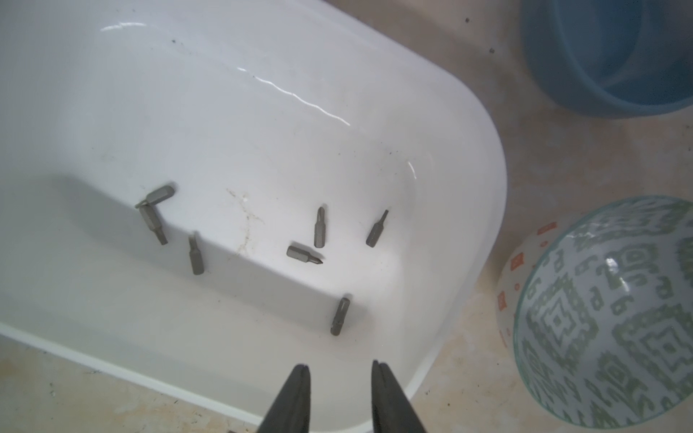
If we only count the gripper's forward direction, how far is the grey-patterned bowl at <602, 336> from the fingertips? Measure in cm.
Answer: ~5.5 cm
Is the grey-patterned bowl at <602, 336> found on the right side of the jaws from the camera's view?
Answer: Yes
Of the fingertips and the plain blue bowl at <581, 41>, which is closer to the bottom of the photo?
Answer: The fingertips
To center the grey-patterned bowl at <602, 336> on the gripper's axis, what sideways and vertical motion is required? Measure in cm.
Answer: Right by 17.0 cm, down by 4.6 cm
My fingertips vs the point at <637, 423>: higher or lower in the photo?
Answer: Higher
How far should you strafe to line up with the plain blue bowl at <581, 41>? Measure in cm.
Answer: Right by 14.2 cm
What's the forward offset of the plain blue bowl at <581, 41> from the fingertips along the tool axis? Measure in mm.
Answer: ~122 mm
